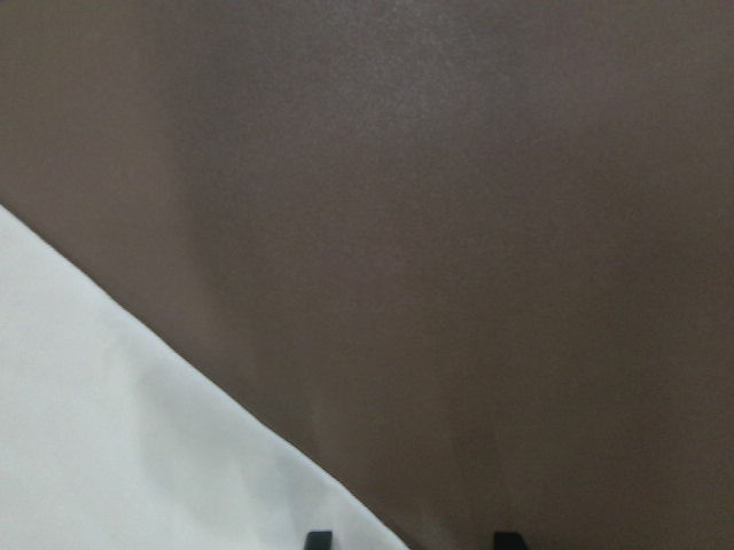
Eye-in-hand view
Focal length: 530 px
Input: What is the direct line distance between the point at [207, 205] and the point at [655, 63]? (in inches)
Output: About 5.4 in.
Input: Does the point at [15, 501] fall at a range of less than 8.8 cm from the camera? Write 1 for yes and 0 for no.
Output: 0
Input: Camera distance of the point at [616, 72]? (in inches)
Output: About 5.9 in.
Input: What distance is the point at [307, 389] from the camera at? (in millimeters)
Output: About 160 mm.
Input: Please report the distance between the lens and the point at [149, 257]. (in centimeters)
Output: About 16.6 cm.
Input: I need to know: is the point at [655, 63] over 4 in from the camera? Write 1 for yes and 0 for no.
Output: 1
